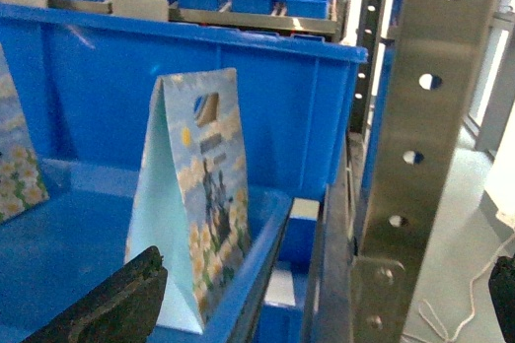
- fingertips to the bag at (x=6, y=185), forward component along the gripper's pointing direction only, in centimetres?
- 21.8 cm
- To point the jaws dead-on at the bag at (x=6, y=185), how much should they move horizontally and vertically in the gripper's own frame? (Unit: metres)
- 0.268 m left / 0.116 m down
